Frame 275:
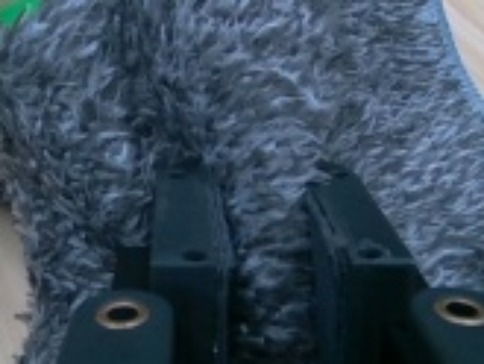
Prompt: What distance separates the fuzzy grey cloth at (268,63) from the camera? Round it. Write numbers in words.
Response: Ten centimetres

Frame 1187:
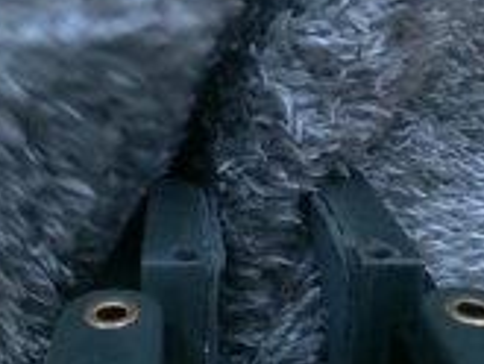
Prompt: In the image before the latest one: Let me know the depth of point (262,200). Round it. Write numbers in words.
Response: Nine centimetres

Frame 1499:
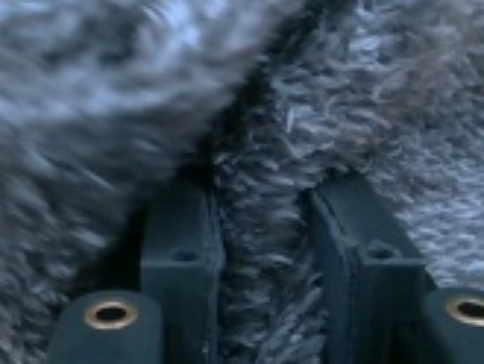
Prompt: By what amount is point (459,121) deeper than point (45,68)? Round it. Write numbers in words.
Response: Three centimetres

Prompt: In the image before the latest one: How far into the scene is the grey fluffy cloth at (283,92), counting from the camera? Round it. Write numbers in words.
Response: Eight centimetres

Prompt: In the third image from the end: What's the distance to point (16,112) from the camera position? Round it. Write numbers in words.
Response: Ten centimetres

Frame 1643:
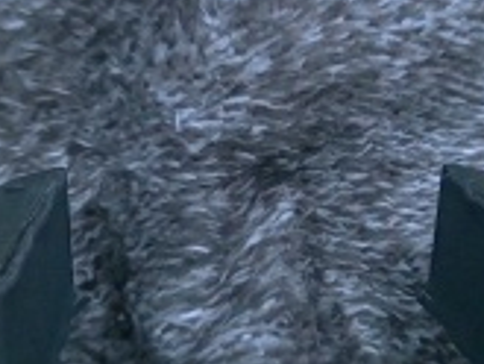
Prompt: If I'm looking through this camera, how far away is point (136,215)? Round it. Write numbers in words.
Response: Twelve centimetres

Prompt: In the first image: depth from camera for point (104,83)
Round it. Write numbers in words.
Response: Ten centimetres

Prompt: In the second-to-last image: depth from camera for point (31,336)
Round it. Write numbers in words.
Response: Nine centimetres

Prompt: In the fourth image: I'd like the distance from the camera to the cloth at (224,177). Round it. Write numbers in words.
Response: Thirteen centimetres

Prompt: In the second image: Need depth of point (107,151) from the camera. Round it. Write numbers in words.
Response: Eight centimetres

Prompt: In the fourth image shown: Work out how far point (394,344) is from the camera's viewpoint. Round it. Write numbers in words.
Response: Eleven centimetres

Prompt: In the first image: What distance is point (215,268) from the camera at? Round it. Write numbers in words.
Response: Seven centimetres

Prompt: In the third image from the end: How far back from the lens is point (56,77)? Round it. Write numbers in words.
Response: Seven centimetres

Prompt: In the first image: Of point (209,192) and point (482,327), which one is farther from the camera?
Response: Point (209,192)

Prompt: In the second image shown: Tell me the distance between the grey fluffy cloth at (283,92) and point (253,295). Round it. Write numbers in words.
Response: Three centimetres

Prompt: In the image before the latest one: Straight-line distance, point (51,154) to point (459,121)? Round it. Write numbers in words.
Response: Seven centimetres

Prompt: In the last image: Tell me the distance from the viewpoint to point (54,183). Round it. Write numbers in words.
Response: Nine centimetres

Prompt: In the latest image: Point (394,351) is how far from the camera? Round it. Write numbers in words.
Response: Ten centimetres

